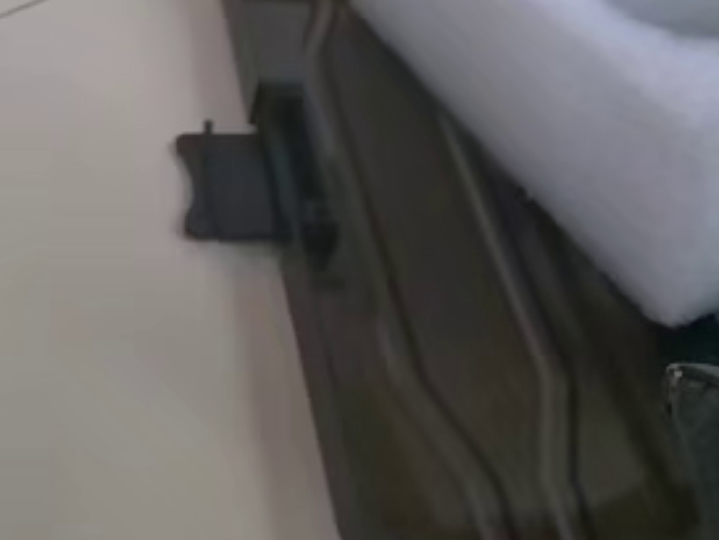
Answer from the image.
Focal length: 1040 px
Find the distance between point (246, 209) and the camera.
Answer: Around 237 mm.
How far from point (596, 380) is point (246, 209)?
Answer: Best guess: 85 mm.
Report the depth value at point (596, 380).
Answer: About 228 mm from the camera.
